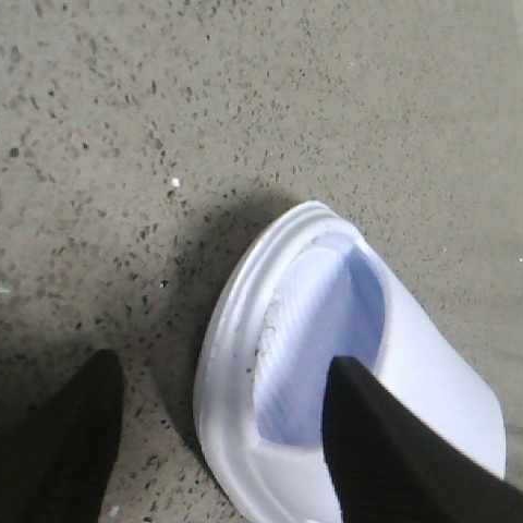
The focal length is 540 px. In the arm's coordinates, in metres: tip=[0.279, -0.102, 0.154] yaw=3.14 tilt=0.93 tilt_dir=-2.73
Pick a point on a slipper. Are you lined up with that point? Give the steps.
Slipper: pixel (309, 296)
Spot straight below the gripper: (119, 362)
Error right in the picture ≈ 0.057 m
Error up in the picture ≈ 0.014 m
Picture right, in the arm's axes = (cos(yaw), sin(yaw)) = (cos(3.14), sin(3.14)) = (-1.000, 0.002)
Picture up, in the arm's axes = (-sin(yaw), cos(yaw)) = (-0.002, -1.000)
Move = error right · picture right + error up · picture up = 0.057 · (-1.000, 0.002) + 0.014 · (-0.002, -1.000) = (-0.057, -0.014) m
Target = tip + move = (0.279, -0.102) + (-0.057, -0.014) = (0.222, -0.116) m
Distance to move = √((-0.057)² + (-0.014)²) = 0.059 m
Lined up (within 0.02 m)? 0.059 ≥ 0.02, so no
